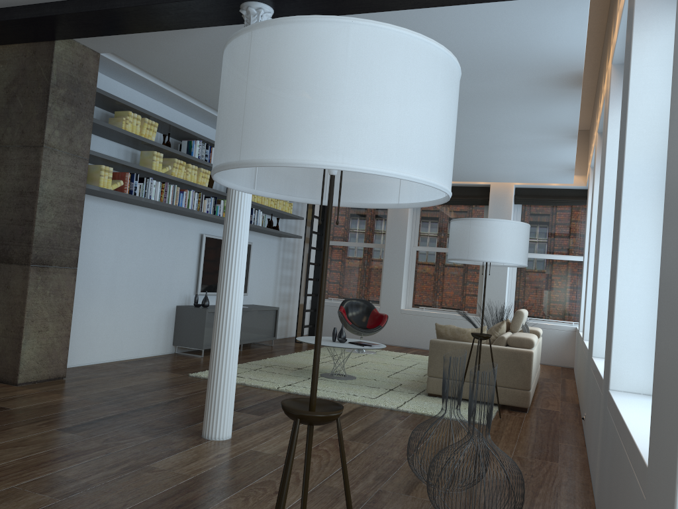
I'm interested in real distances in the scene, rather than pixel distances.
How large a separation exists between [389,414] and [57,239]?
325 centimetres

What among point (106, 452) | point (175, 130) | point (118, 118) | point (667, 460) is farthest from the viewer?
point (175, 130)

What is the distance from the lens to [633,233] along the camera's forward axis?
2.91 m

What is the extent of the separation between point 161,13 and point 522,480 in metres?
3.80

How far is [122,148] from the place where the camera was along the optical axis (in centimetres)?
635

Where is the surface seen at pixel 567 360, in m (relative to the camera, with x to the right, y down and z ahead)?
(3.74, 1.73, 9.63)

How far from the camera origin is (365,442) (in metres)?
4.06

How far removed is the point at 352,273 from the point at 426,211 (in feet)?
6.08

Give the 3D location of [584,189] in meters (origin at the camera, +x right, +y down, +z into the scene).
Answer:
(4.16, -1.11, 9.96)

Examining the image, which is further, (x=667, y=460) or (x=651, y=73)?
(x=651, y=73)

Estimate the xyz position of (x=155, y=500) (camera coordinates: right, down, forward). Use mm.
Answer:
(-856, 1150, 2746)

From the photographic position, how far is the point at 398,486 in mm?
3234

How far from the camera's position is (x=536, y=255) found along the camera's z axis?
33.5 feet

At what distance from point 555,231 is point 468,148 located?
128 inches

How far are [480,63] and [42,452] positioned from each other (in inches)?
166

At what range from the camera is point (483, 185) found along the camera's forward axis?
10.4 metres

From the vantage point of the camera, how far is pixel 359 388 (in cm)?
602

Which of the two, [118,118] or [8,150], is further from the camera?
[118,118]

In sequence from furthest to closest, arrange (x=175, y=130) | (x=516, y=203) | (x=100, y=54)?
(x=516, y=203), (x=175, y=130), (x=100, y=54)

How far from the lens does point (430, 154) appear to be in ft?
4.90

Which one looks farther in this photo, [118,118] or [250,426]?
[118,118]

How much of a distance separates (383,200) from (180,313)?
230 inches

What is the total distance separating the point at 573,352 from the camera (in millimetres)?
9611
